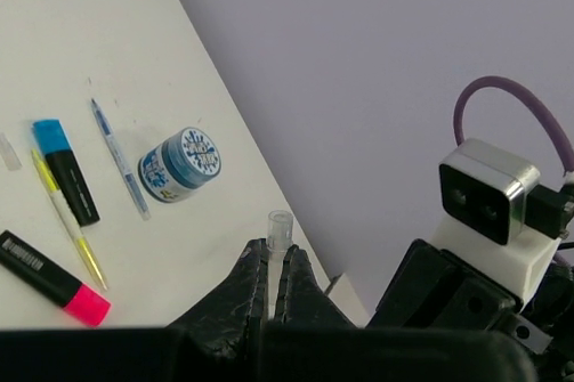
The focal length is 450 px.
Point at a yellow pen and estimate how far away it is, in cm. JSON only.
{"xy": [47, 178], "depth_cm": 40.2}
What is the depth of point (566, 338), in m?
0.250
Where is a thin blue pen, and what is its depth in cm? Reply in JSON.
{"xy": [115, 149], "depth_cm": 48.6}
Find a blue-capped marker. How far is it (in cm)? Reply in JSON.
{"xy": [49, 133], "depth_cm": 41.3}
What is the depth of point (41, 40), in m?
0.469
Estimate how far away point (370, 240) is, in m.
0.788
